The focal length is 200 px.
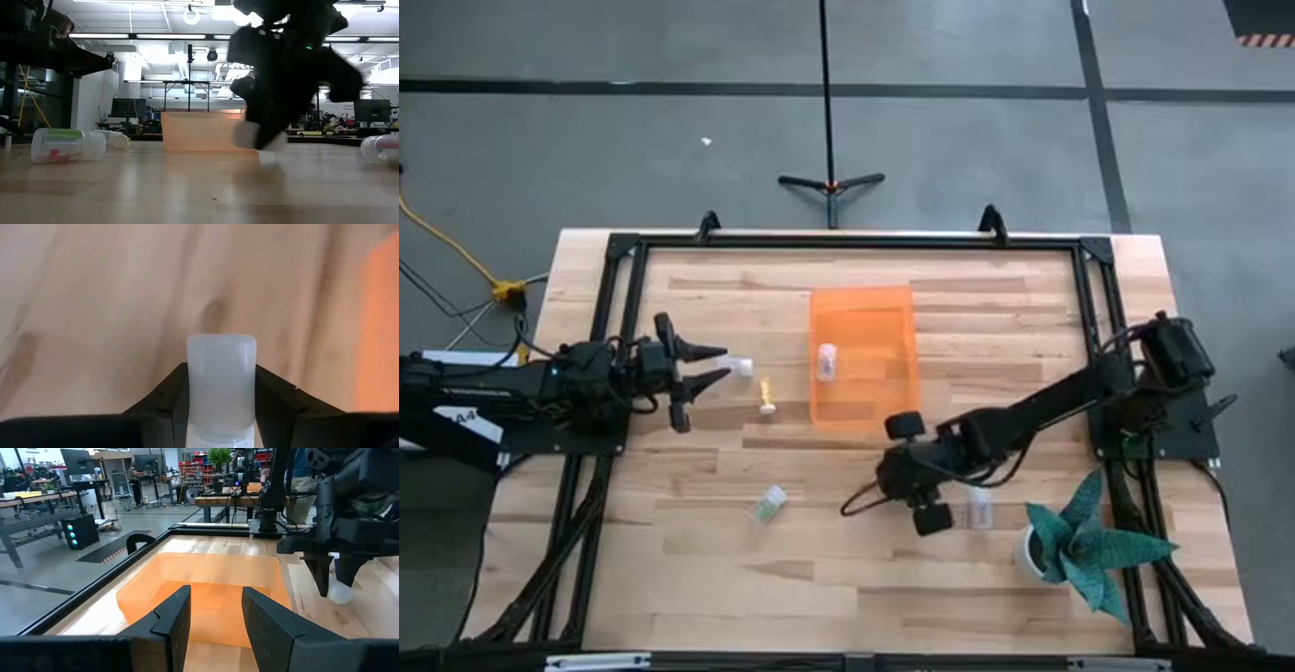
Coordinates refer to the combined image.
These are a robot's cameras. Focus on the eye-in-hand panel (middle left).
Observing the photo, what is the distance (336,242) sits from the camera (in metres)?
0.153

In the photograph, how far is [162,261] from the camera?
0.134m

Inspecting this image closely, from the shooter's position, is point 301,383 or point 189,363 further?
point 301,383

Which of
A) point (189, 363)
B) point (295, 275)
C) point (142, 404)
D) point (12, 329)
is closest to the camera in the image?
point (142, 404)

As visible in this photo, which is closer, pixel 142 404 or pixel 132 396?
pixel 142 404

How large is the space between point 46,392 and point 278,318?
15.0cm

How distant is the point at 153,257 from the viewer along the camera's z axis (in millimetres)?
134

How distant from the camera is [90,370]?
119 millimetres

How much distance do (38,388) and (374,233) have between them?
256 millimetres

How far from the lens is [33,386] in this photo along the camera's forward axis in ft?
0.374

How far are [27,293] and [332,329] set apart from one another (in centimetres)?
20.0

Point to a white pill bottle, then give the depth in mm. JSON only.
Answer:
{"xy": [222, 373], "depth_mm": 88}

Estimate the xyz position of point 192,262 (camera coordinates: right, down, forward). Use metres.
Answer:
(-0.007, -0.051, 0.137)

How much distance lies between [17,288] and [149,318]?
8.1 centimetres

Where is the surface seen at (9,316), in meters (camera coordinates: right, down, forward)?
(-0.114, -0.012, 0.118)

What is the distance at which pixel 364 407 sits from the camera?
5.30 inches

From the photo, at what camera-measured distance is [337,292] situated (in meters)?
0.147

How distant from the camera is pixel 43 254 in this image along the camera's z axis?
0.125m
